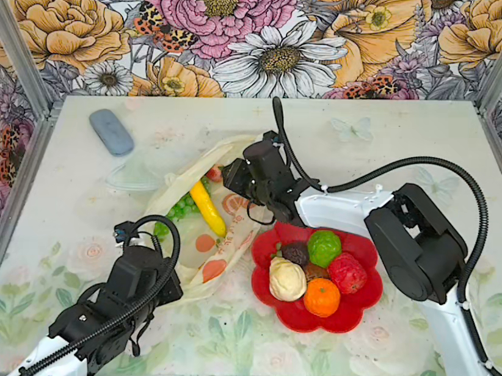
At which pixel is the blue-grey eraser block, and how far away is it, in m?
(110, 131), 1.136 m
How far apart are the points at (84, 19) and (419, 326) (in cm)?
97.0
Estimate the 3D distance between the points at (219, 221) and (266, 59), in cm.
44.6
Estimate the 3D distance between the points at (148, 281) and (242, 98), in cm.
71.2
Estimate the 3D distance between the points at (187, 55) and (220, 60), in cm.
8.4
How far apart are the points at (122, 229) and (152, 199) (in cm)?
14.4
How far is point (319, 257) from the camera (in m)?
0.91
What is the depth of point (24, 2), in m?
1.05
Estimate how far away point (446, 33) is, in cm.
112.1
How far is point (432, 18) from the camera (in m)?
1.09
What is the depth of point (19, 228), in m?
1.01
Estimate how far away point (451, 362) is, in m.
0.65
